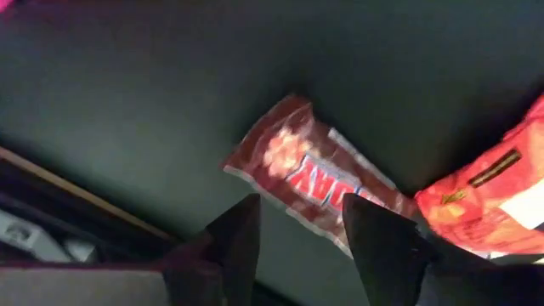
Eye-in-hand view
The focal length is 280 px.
After a horizontal flip of the image, would the dark red bar near [316, 178] sit on the left side of the orange-red packet near [484, 191]?
no
To shove the orange-red packet near [484, 191] toward the middle of the image, which side of it do you press on, right or left?
right
